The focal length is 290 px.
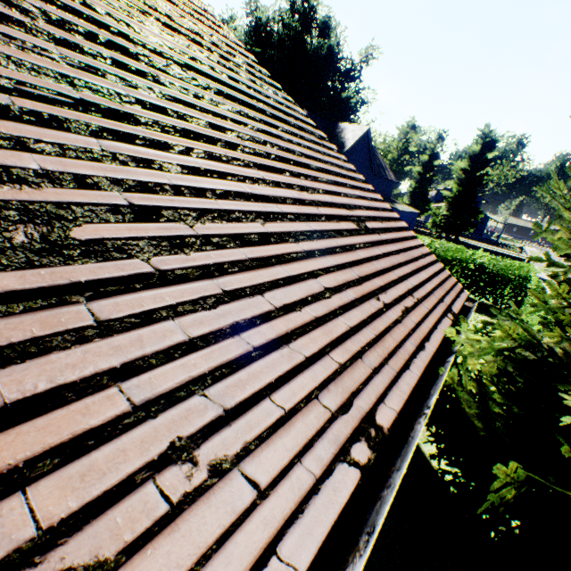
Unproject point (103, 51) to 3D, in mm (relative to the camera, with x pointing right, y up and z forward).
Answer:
(-1300, 1677, 2045)

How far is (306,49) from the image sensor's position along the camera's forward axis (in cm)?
4256

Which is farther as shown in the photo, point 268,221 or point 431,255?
point 431,255

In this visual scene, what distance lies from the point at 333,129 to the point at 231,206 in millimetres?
35460

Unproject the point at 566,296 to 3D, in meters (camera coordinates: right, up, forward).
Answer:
(3.17, -0.13, 3.23)

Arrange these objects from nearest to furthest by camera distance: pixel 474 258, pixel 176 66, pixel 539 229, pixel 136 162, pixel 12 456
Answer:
pixel 12 456, pixel 136 162, pixel 176 66, pixel 539 229, pixel 474 258

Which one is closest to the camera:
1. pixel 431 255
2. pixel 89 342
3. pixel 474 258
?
pixel 89 342

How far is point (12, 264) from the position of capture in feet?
3.62

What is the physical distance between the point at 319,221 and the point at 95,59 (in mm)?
2170

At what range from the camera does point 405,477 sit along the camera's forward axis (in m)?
4.18

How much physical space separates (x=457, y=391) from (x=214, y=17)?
18.8 ft

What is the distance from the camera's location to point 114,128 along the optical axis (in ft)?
5.81

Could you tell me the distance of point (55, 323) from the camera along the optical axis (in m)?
1.11

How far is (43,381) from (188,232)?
1.05 m

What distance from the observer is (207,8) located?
12.6 feet

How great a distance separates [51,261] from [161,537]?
115 centimetres

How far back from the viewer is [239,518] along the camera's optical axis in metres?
1.21

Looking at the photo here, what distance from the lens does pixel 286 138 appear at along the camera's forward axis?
353 cm

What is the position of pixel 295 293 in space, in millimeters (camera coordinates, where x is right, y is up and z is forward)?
(79, -58, 2189)

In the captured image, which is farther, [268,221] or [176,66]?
[176,66]

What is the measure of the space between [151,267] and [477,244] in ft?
206

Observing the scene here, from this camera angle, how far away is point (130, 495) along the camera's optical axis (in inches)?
40.0
